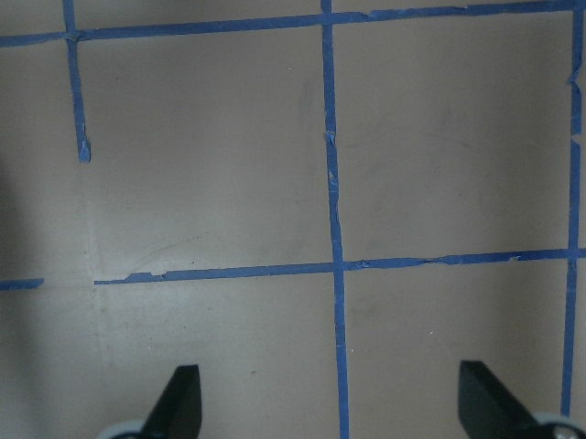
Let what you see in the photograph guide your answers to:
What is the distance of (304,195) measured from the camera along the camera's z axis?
1.374ft

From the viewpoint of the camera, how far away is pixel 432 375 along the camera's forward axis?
0.444 metres

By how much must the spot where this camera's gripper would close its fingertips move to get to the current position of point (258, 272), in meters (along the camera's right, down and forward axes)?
(-0.051, -0.004, 0.270)

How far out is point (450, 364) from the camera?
44.2cm

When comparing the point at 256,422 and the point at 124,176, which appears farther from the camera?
the point at 256,422

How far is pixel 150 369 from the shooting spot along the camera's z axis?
445mm

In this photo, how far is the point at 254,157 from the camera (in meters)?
0.414

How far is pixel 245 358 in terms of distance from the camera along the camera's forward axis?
1.453 ft

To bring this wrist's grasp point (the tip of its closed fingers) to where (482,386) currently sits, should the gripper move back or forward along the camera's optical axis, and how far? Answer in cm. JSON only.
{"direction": "back", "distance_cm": 3.3}

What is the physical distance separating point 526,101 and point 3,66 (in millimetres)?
504

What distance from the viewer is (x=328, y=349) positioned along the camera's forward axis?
44.1 cm

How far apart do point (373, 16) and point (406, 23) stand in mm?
32

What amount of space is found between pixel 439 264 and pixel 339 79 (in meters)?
0.209

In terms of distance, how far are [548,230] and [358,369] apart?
239 mm

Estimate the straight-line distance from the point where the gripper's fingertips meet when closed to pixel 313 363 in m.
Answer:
0.299

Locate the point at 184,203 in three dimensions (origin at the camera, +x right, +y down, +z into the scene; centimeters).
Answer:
(-11.3, -1.3, 42.1)

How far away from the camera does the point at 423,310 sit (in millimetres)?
434

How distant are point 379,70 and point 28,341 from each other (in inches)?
17.78

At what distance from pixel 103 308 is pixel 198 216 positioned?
0.140 metres

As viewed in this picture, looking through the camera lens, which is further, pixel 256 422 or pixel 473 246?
pixel 256 422

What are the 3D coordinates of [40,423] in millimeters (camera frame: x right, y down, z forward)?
(-279, 225, 455)

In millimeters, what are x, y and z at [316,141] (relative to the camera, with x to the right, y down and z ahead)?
(17, -73, 411)

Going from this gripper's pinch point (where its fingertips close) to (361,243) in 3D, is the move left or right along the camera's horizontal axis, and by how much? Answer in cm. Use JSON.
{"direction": "right", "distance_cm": 5.2}

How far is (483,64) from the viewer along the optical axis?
1.314 ft

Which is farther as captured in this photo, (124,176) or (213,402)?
(213,402)
